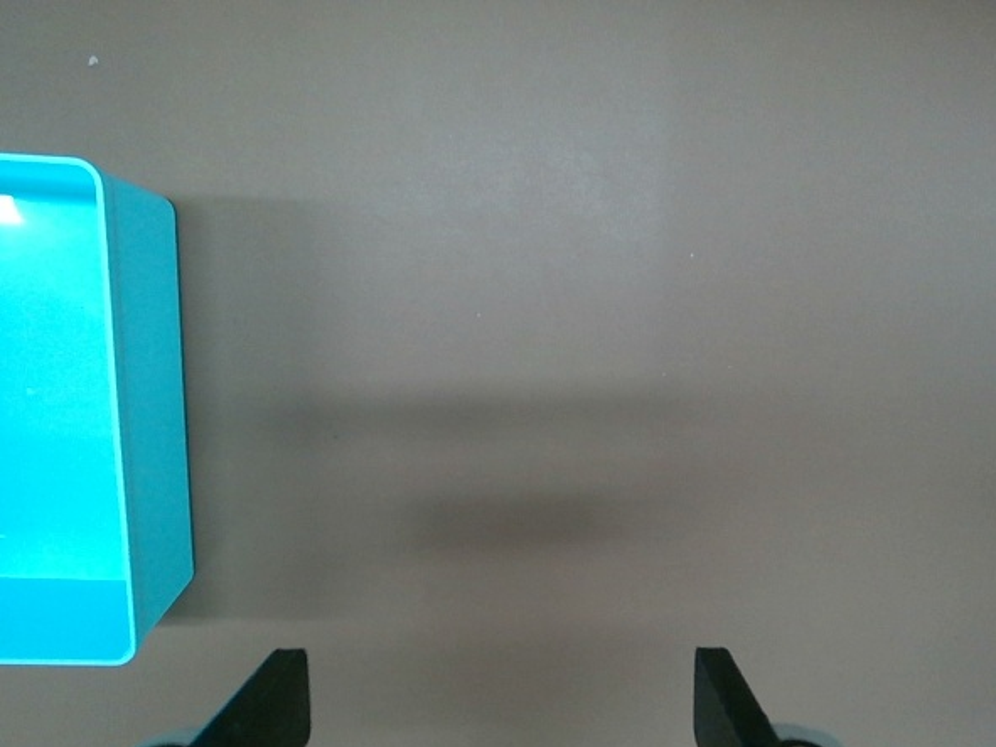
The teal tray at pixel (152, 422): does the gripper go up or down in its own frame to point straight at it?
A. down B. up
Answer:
B. up
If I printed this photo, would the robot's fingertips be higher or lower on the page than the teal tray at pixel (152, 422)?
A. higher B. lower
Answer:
B. lower
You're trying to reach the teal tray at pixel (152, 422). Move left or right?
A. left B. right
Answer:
A. left
